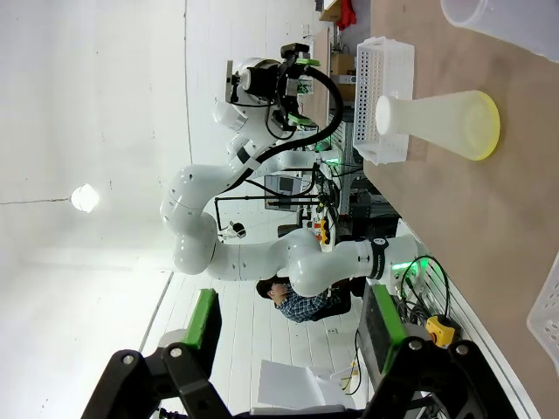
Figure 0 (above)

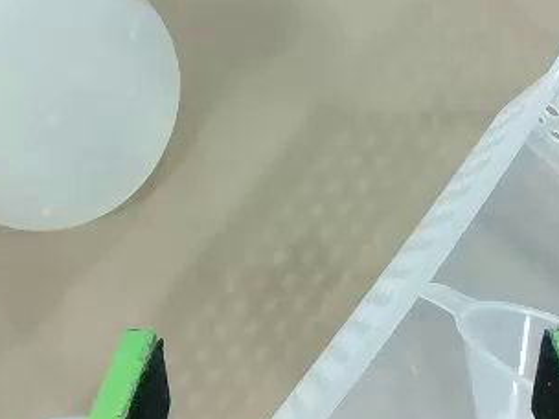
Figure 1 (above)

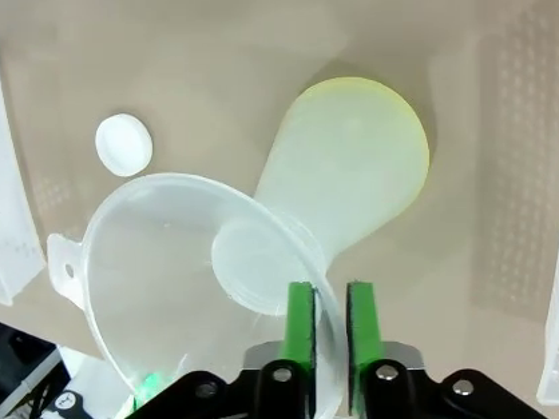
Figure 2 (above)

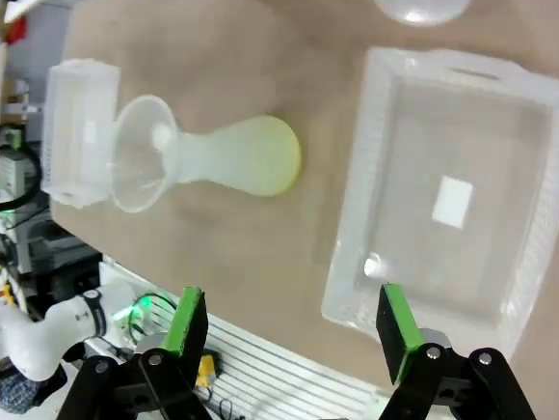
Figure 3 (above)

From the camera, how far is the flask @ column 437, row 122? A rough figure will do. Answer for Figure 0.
0.4 m
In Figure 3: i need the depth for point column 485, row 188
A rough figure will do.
0.3 m
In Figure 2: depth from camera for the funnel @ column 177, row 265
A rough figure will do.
0.2 m
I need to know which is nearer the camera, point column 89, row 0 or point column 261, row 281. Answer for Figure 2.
point column 261, row 281
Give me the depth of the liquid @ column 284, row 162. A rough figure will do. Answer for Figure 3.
0.4 m
